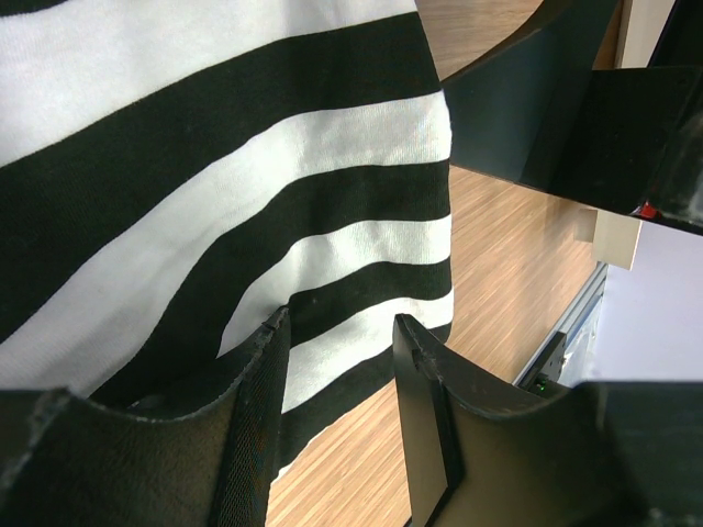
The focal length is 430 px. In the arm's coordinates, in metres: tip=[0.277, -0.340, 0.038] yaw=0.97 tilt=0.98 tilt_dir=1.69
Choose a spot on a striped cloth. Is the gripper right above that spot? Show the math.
Striped cloth: pixel (218, 164)
Going straight down, the gripper lands at: (341, 318)
Gap right in the picture ≈ -0.041 m
Gap up in the picture ≈ 0.054 m
Picture right, in the arm's axes = (cos(yaw), sin(yaw)) = (cos(0.97), sin(0.97)) = (0.565, 0.825)
Picture up, in the arm's axes = (-sin(yaw), cos(yaw)) = (-0.825, 0.565)
Move = gap right × picture right + gap up × picture up = -0.041 × (0.565, 0.825) + 0.054 × (-0.825, 0.565) = (-0.068, -0.003) m
Goal = tip + move = (0.277, -0.340) + (-0.068, -0.003) = (0.209, -0.343) m
Length of the move = √((-0.068)² + (-0.003)²) = 0.068 m
Lined up (within 0.02 m)? 0.068 ≥ 0.02, so no
